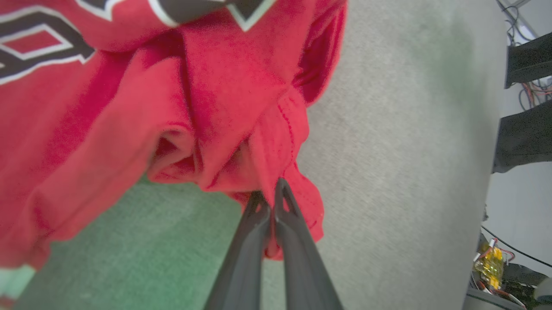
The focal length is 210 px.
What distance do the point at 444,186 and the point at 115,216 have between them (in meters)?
0.26

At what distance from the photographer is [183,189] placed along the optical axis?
12.0 cm

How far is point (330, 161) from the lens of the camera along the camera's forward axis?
0.506 feet

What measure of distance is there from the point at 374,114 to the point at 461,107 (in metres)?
0.14

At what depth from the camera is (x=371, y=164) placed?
166 mm

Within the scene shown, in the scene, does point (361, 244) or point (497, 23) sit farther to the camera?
point (497, 23)

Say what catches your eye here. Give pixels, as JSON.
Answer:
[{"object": "garment", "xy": [172, 108]}]

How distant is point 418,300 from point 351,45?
0.723ft

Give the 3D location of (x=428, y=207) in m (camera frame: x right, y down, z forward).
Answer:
(0.135, 0.052, 0.181)

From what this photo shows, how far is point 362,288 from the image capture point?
14.3cm

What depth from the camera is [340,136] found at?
0.532ft

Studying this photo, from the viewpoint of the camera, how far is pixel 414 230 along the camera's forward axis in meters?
0.17

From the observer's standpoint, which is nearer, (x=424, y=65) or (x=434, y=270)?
(x=434, y=270)

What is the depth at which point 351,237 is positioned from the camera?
14.7cm

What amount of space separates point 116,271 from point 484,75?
430 mm

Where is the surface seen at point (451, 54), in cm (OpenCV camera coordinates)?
(21.7, -11.5, 25.2)

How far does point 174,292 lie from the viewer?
108 millimetres

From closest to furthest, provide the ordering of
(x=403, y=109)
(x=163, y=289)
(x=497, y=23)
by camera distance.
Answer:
(x=163, y=289) → (x=403, y=109) → (x=497, y=23)
